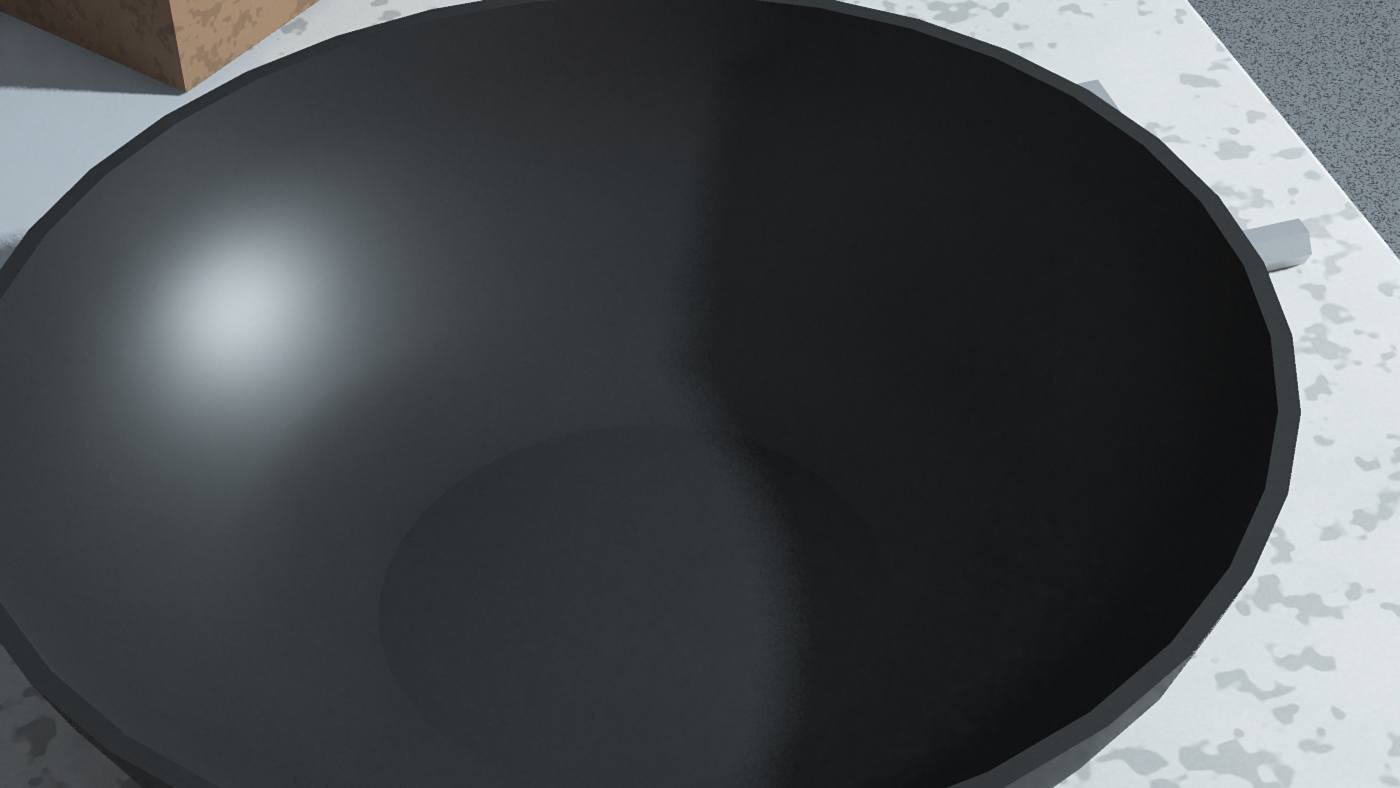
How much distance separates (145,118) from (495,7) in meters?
0.097

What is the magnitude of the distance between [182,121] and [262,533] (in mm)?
65

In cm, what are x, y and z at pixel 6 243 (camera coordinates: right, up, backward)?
(-12.1, 2.6, -49.8)

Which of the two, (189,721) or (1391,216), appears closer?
(189,721)

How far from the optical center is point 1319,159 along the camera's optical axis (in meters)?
2.045

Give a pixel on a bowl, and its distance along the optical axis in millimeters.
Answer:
(632, 412), 454 millimeters

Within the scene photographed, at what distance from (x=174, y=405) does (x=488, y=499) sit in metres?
0.050

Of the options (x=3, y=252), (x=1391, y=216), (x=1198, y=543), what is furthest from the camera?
(x=1391, y=216)

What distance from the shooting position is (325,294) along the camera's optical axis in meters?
0.453

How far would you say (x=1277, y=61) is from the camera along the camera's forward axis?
2139 millimetres

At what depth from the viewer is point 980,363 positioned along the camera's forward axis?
1.453 feet

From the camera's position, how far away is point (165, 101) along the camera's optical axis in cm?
52.9

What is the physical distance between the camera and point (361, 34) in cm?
45.4

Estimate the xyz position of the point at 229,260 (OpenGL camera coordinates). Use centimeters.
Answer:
(-7.3, 2.1, -44.5)

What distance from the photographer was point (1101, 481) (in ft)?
1.369

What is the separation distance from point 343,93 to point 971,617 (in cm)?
13.1

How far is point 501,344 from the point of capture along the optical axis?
0.460 metres

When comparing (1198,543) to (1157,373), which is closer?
(1198,543)
